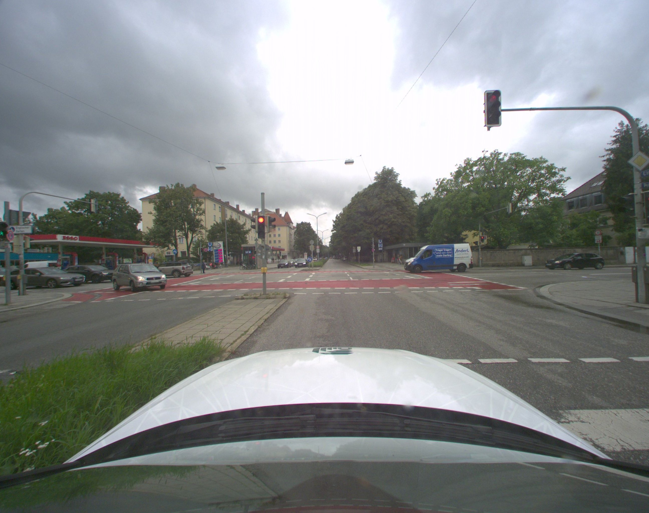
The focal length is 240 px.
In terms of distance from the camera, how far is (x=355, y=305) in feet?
25.1

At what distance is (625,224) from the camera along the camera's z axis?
29969mm

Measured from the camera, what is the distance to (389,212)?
46547 mm

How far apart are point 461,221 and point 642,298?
21.5 m

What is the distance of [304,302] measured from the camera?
26.7ft

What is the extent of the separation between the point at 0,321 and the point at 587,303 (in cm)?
1721

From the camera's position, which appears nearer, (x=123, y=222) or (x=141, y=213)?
(x=141, y=213)

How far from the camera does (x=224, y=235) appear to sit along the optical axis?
49.5 metres

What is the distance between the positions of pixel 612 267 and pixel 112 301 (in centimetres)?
3755

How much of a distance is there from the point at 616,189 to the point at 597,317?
131ft

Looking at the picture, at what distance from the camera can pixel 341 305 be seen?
762 centimetres

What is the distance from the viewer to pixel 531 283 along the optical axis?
12051 mm

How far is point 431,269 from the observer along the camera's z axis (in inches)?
822

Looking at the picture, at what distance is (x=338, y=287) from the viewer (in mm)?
11972

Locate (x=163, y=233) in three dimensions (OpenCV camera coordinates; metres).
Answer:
(-23.96, -3.14, 35.24)

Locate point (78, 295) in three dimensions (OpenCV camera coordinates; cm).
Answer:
(-1292, 206, 1255)

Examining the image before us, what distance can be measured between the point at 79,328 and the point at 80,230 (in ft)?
239

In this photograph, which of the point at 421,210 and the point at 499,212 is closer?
the point at 499,212

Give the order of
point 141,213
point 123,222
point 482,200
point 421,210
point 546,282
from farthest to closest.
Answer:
point 123,222 > point 141,213 > point 421,210 > point 482,200 > point 546,282

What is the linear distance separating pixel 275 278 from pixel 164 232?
26087 millimetres

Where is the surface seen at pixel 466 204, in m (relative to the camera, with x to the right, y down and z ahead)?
(13.83, -5.07, 24.46)

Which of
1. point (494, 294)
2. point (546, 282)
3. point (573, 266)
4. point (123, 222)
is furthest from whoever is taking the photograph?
point (123, 222)

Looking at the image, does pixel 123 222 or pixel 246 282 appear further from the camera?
pixel 123 222
